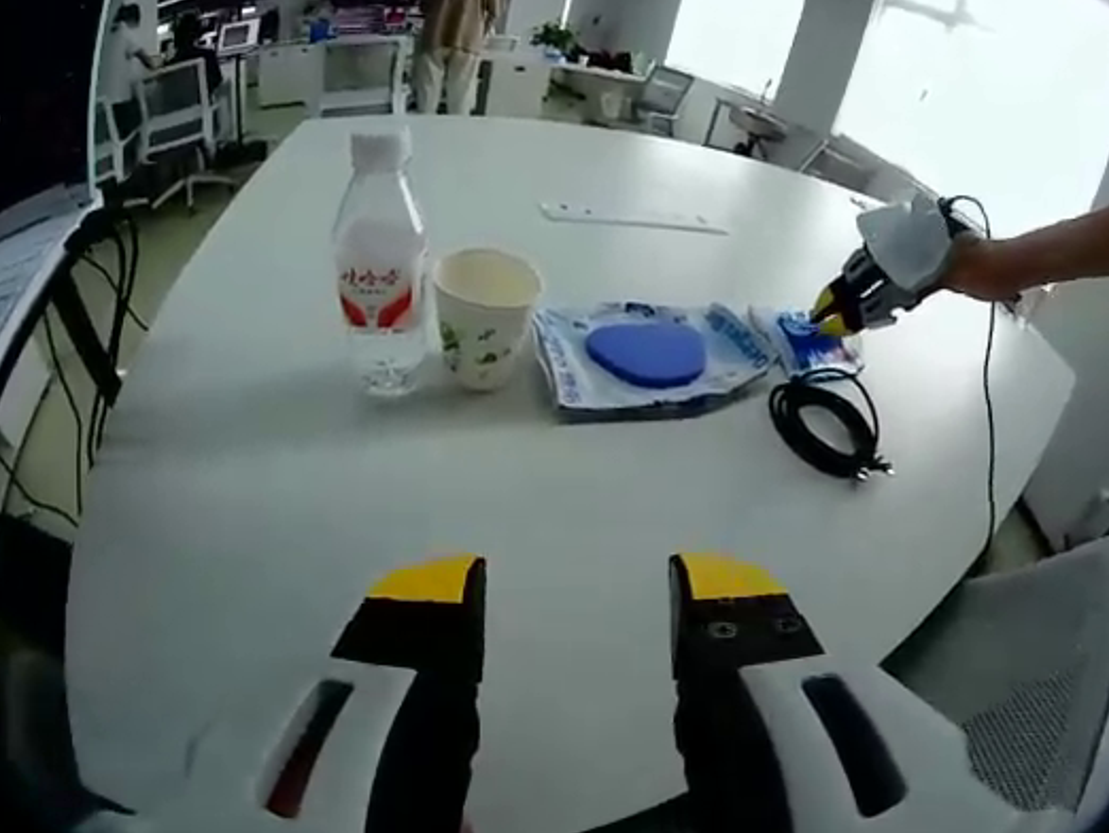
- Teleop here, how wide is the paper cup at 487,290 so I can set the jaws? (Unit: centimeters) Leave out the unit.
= 6
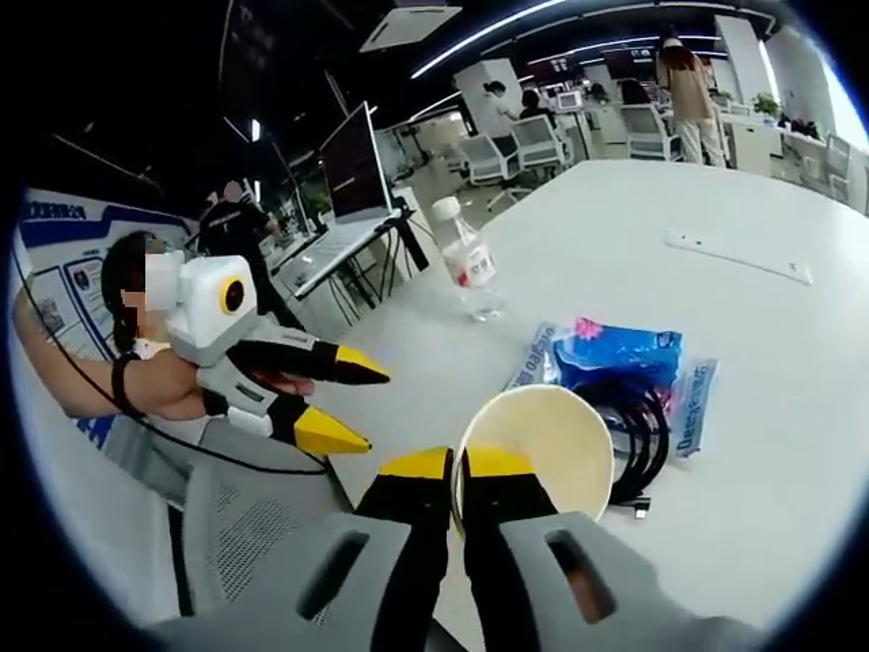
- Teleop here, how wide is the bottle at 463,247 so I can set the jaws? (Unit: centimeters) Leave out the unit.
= 6
